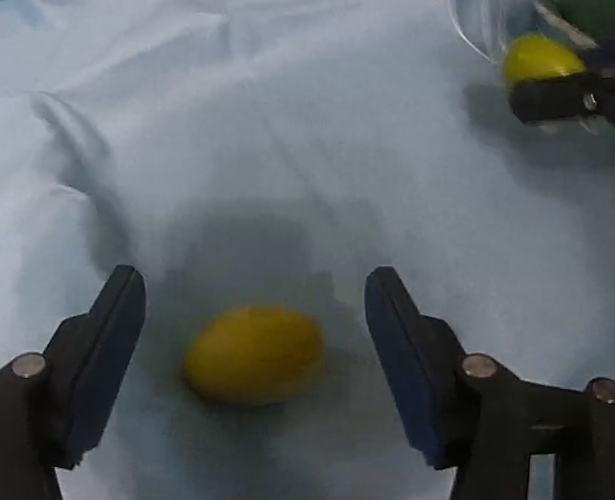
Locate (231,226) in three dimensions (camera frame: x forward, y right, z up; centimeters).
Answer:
(19.4, -3.2, 1.0)

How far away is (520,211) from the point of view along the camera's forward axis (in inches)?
7.74

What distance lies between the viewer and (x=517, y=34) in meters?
0.24

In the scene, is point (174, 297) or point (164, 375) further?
point (174, 297)

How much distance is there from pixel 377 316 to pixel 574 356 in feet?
0.37

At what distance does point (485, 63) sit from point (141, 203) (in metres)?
0.21

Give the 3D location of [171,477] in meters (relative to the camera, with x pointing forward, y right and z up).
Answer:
(0.137, -0.043, -0.079)

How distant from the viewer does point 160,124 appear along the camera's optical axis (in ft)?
0.72

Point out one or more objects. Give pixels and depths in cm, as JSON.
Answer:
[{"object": "yellow lemon", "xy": [254, 364], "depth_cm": 13.7}, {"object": "blue floral cloth", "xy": [186, 59], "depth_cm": 22.0}]

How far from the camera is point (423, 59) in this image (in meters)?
0.24

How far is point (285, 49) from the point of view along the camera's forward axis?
24.0cm

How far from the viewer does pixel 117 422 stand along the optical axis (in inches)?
5.57

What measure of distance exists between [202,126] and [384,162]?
9.2cm

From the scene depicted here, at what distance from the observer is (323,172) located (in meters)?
0.21

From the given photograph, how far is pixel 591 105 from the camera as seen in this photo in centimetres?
13.5

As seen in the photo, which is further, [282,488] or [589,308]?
[589,308]

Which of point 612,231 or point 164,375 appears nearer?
point 164,375
